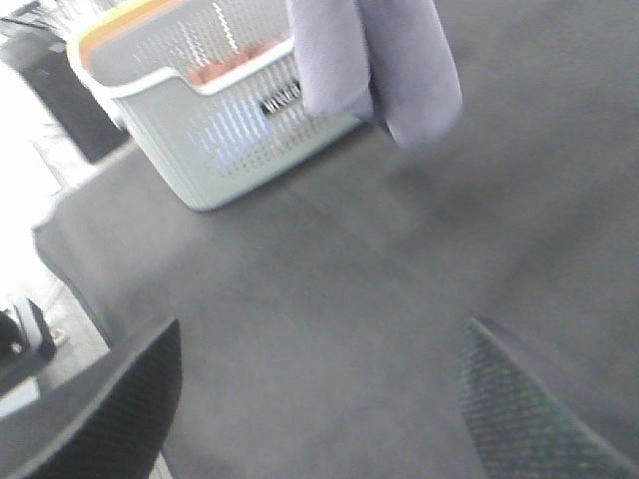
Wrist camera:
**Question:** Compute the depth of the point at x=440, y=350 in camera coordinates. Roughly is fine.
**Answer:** 17 in

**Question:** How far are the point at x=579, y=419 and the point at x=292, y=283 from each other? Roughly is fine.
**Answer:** 18 in

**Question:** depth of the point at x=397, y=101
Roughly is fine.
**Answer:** 17 in

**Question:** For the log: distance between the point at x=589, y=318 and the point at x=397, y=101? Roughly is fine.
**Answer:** 10 in

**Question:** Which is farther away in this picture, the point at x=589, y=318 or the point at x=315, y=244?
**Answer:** The point at x=315, y=244

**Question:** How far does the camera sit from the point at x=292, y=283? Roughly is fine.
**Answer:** 21 in

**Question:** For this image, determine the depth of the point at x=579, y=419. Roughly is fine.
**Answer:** 3 in

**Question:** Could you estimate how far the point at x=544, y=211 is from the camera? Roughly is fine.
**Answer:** 20 in

